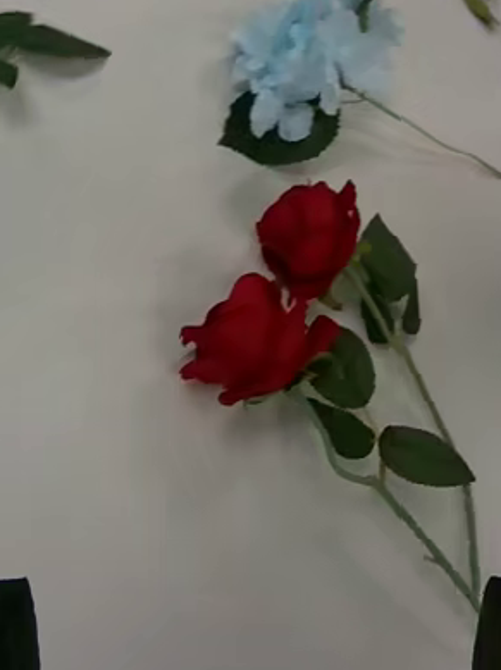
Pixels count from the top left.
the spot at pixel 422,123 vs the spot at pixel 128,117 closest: The spot at pixel 128,117
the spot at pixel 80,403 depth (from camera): 0.390 metres
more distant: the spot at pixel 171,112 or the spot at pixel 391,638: The spot at pixel 171,112
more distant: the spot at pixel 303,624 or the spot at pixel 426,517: The spot at pixel 426,517
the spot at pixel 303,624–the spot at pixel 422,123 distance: 0.462 metres
